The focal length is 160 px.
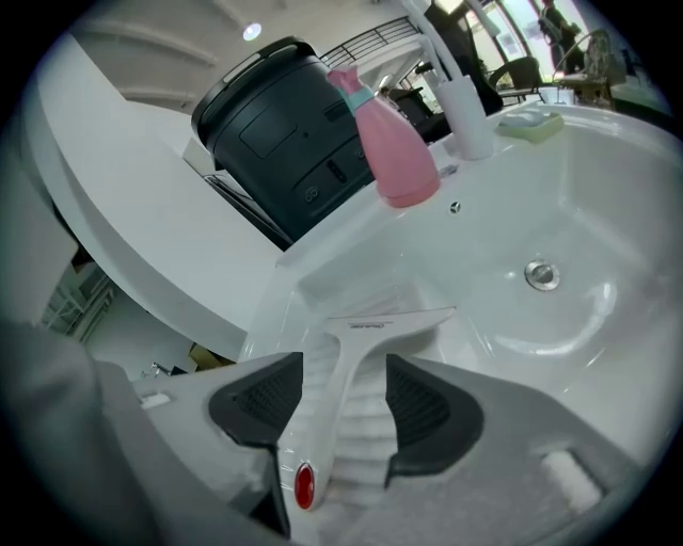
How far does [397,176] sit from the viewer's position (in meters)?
0.183

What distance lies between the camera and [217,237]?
10.14 inches

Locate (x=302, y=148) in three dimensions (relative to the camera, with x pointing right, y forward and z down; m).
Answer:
(-0.127, 0.428, -0.392)

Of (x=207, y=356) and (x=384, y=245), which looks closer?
(x=384, y=245)

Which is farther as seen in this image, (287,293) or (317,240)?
(317,240)

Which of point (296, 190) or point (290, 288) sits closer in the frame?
point (290, 288)

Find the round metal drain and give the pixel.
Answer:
(542, 276)

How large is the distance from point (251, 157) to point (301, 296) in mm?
498

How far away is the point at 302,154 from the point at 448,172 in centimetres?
44.1

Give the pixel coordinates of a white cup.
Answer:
(467,112)

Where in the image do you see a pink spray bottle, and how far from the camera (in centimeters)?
(390,148), 16.3 centimeters

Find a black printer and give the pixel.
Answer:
[283,116]

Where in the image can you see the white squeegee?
(390,319)

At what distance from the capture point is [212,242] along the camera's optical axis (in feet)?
0.807

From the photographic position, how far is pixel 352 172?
0.501 meters

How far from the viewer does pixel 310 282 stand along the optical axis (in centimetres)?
24.2

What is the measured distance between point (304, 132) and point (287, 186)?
182mm

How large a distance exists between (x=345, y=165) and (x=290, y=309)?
19.53 inches

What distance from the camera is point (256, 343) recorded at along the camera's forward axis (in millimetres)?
206

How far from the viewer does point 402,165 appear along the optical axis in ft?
0.567

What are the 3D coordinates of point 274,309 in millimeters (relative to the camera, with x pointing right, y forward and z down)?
(-109, 243, 60)

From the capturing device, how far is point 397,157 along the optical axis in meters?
0.168
